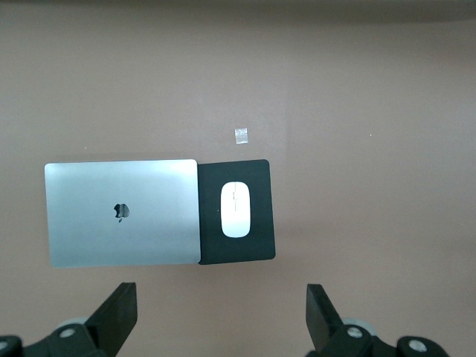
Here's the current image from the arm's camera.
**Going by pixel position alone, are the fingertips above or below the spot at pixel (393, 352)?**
Above.

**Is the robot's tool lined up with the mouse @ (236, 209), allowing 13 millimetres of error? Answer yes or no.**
No.

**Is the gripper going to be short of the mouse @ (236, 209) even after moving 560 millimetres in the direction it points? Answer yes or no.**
No.

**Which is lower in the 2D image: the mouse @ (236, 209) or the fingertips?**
The fingertips.

